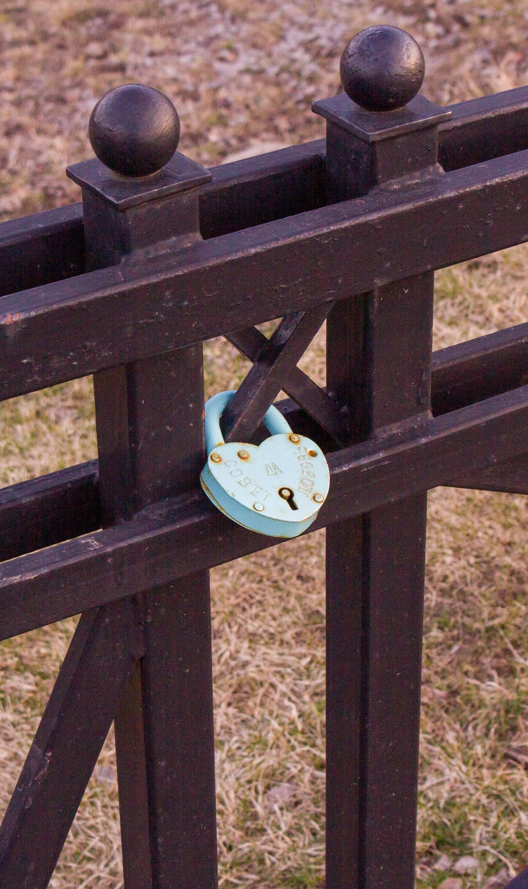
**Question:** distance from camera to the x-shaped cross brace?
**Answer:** 42.7in

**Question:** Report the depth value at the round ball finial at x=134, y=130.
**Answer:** 38.6in

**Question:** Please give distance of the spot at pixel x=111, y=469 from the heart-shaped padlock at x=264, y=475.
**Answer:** 4.1in

